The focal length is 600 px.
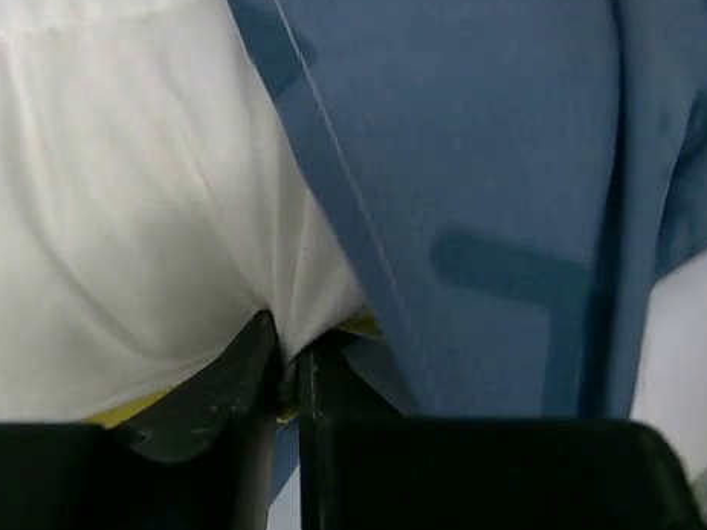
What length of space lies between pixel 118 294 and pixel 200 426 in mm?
122

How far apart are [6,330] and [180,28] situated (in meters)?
0.12

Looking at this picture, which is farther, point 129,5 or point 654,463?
point 129,5

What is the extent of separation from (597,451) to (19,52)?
0.21m

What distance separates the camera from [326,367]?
11.3 centimetres

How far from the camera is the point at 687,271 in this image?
37.0 cm

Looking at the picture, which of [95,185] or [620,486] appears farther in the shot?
[95,185]

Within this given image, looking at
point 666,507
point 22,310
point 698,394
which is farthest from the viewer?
point 698,394

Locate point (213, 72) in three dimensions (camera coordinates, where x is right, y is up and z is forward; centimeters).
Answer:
(-4.9, 6.7, 20.4)

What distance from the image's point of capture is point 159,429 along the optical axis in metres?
0.08

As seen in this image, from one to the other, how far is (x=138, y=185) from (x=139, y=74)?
3.9 cm

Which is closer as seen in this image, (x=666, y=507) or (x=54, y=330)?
(x=666, y=507)

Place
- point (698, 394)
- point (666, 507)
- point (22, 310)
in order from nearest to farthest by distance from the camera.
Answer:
point (666, 507), point (22, 310), point (698, 394)

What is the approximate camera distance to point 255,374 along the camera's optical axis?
0.10 meters

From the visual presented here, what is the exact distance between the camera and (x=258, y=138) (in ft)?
0.66

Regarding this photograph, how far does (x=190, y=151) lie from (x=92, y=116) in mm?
34

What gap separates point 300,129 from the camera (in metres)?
0.20

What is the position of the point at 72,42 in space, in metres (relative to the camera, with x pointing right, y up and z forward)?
(-0.094, 0.075, 0.195)

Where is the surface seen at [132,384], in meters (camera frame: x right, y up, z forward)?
(-0.070, -0.038, 0.184)

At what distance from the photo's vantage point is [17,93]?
186mm

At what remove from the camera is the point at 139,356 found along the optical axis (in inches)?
7.30

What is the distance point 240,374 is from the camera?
104 mm
